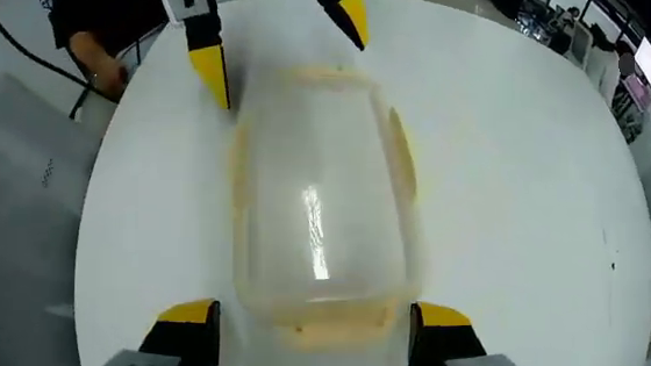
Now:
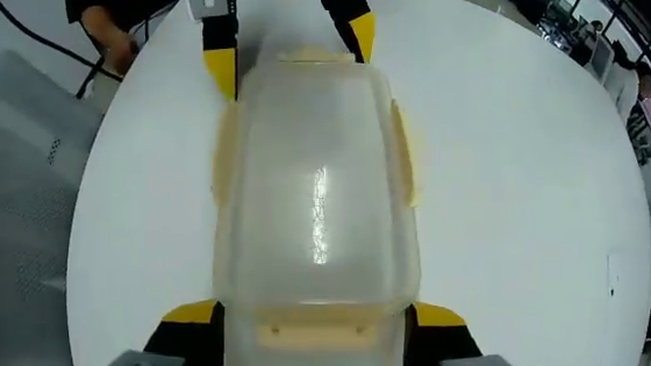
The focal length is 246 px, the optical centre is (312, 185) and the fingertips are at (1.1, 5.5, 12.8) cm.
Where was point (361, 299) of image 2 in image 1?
[373, 295]
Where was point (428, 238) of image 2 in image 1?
[431, 236]
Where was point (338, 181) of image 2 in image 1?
[343, 187]
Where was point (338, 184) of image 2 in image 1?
[343, 189]
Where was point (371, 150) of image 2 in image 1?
[372, 156]
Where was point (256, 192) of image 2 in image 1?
[264, 199]
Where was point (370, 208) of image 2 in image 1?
[375, 210]
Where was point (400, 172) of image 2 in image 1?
[403, 176]
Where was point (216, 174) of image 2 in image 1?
[231, 188]
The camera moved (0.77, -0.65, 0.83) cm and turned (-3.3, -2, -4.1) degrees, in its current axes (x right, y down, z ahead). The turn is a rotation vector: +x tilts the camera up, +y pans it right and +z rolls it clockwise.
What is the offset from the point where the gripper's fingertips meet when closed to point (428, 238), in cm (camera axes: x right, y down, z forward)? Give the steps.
Match in image 1: (431, 236)
Lens distortion: too large to triangulate
Depth by eye: about 13.3 cm
Right of the camera: about 7.0 cm
Down from the camera: about 3.2 cm
From the fingertips = (right, down, depth) - fingertips = (7.0, 3.2, 13.3) - (1.1, 5.5, 12.8) = (5.9, -2.3, 0.5) cm
Would closing now pinch that exact spot? no
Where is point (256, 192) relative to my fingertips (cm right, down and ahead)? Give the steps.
Match in image 1: (264, 199)
Lens distortion: small
Without the rotation = (264, 199) rotated by (3.3, 2, 4.1) degrees = (273, 182)
Shift in x = 273 - 256 = 17 px
Pixels from centre = 273 - 312 = -39 px
Depth = (focal length * move right - pixels from centre * move ahead) / shift = (246 * 0.77 - (-39) * 0.83) / 17 = (189.42 - (-32.37)) / 17 = 221.79 / 17 = 13.0 cm
Right of the camera = (x - centre x) * depth / focal length = (256 - 312) * 13.0 / 246 = -3.0 cm
Down from the camera = (y - centre y) * depth / focal length = (192 - 185) * 13.0 / 246 = 0.4 cm
From the fingertips = (right, down, depth) - fingertips = (-3.0, 0.4, 13.0) - (1.1, 5.5, 12.8) = (-4.1, -5.1, 0.2) cm
Would closing now pinch that exact spot? no
